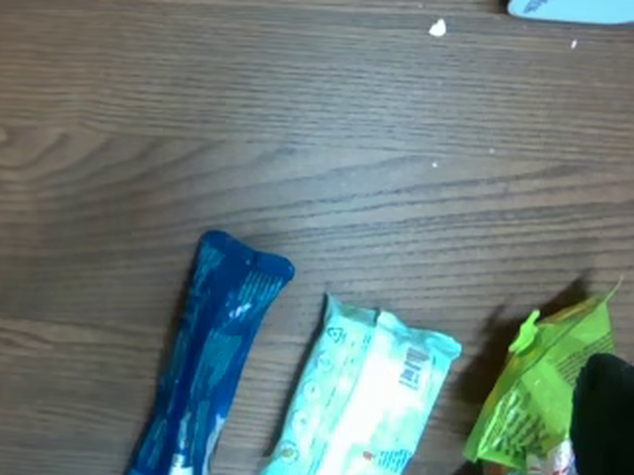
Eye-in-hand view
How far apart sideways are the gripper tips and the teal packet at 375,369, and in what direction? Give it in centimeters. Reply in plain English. The lateral move that lines the hand up with the teal packet at 375,369 is 9cm right.
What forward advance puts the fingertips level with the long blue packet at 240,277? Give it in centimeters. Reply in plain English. In the pointing direction, the distance still to close between the jaws and the long blue packet at 240,277 is 24cm.
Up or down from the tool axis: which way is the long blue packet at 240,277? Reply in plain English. For pointing at the long blue packet at 240,277, the required vertical shift in the gripper's own frame is down.
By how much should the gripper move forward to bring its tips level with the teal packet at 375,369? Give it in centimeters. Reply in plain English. Along the tool axis, the teal packet at 375,369 sits beyond the tool tip by 21cm.
